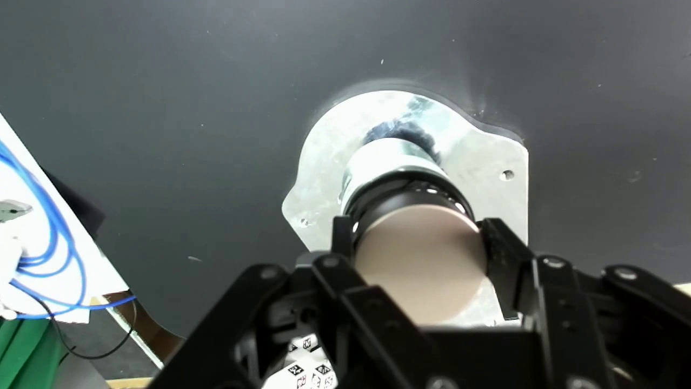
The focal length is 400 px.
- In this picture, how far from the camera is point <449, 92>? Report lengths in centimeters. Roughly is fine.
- 27 centimeters
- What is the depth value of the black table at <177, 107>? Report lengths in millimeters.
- 325 millimeters
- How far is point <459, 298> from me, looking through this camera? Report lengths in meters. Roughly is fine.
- 0.16 meters
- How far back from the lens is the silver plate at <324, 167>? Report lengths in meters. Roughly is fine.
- 0.29 meters
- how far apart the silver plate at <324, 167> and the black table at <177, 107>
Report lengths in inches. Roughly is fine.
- 5 inches
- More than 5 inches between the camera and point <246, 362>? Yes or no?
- No
